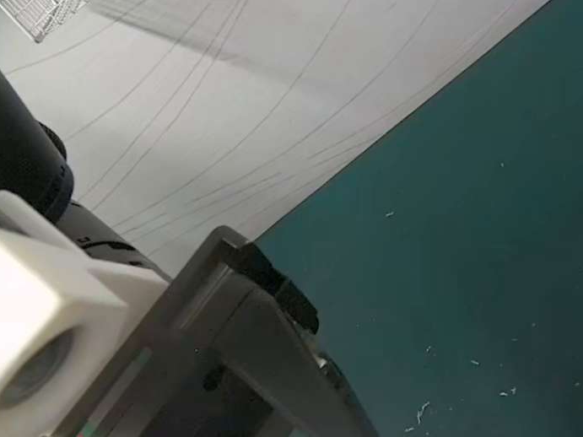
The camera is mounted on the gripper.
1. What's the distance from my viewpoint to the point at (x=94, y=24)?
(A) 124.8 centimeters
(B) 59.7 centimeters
B
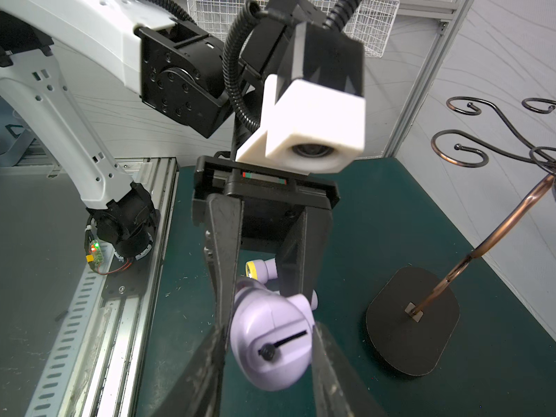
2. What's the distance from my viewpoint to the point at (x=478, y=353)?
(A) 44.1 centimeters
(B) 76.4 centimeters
A
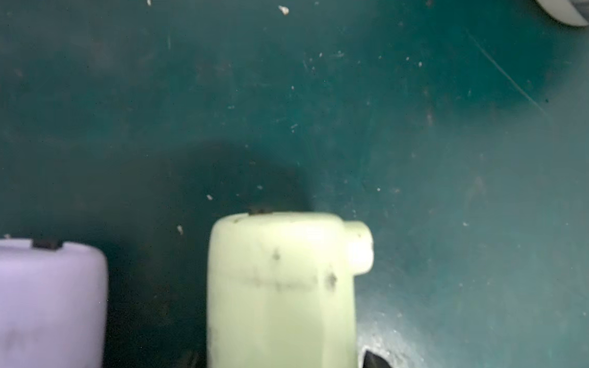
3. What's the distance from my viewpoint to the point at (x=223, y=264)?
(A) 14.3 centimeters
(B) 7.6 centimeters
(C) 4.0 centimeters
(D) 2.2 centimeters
B
